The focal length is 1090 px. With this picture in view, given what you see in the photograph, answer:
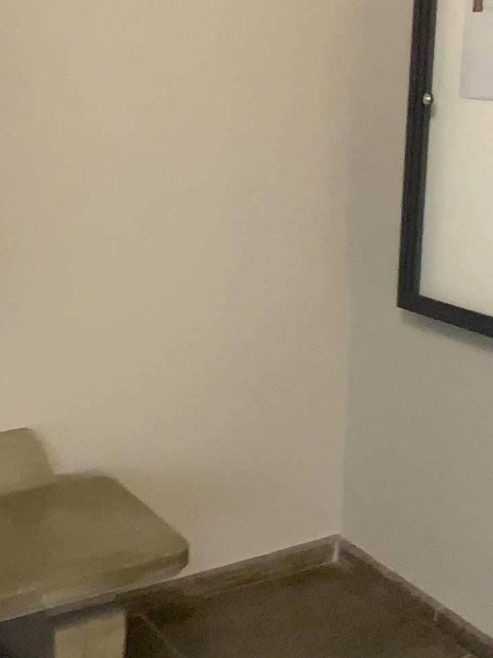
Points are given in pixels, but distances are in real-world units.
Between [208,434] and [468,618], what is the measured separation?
0.86 m

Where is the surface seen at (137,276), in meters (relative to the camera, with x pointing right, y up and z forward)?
(-0.29, 0.14, 2.91)

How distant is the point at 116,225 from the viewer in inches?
112

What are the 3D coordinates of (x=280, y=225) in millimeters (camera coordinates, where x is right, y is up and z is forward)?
(95, 294, 3094)

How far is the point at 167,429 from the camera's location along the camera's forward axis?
307 centimetres

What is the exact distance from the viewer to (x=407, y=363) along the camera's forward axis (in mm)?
3101

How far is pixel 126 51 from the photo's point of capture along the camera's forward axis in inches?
108

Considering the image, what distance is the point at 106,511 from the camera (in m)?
2.68

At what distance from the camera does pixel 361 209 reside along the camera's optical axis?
3184 millimetres

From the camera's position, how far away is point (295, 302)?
318 centimetres

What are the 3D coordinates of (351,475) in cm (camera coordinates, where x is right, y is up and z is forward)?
(32, -45, 341)

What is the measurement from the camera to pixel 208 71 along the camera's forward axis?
9.42 ft

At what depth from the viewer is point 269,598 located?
3.16m
